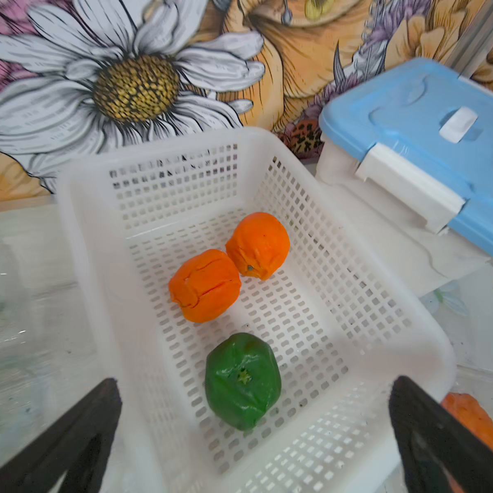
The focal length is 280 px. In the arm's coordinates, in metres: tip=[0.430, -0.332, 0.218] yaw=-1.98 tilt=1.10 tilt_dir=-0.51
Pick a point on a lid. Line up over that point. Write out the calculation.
Lid: at (477, 142)
Going straight down, the gripper lands at: (216, 431)
Offset right in the image: about 0.273 m
Offset up in the image: about 0.263 m
Image right, in the arm's axes = (cos(yaw), sin(yaw)) = (cos(-1.98), sin(-1.98)) = (-0.398, -0.917)
Image up, in the arm's axes = (-sin(yaw), cos(yaw)) = (0.917, -0.398)
Move = offset right * image right + offset up * image up = 0.273 * (-0.398, -0.917) + 0.263 * (0.917, -0.398) = (0.133, -0.355) m
Target = tip + move = (0.430, -0.332) + (0.133, -0.355) = (0.563, -0.687) m
Length of the move = sqrt(0.133^2 + (-0.355)^2) = 0.379 m
Lined up to begin with (within 0.02 m)? 0.379 >= 0.02, so no
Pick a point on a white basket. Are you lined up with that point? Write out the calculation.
White basket: at (156, 202)
Going straight down, the gripper lands at: (216, 431)
Offset right in the image: about -0.098 m
Offset up in the image: about 0.226 m
Image right, in the arm's axes = (cos(yaw), sin(yaw)) = (cos(-1.98), sin(-1.98)) = (-0.398, -0.917)
Image up, in the arm's axes = (-sin(yaw), cos(yaw)) = (0.917, -0.398)
Move = offset right * image right + offset up * image up = -0.098 * (-0.398, -0.917) + 0.226 * (0.917, -0.398) = (0.246, 0.000) m
Target = tip + move = (0.430, -0.332) + (0.246, 0.000) = (0.676, -0.332) m
Length of the move = sqrt(0.246^2 + 0.000^2) = 0.246 m
Lined up (within 0.02 m)? 0.246 >= 0.02, so no
